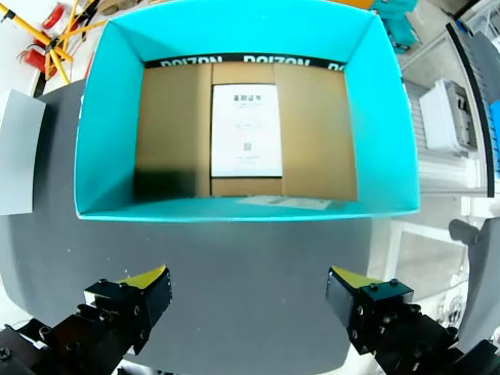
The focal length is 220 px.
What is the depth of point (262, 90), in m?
0.345
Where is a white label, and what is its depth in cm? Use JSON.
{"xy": [245, 132], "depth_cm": 34.7}
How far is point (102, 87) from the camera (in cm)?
22.1
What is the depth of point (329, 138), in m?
0.347
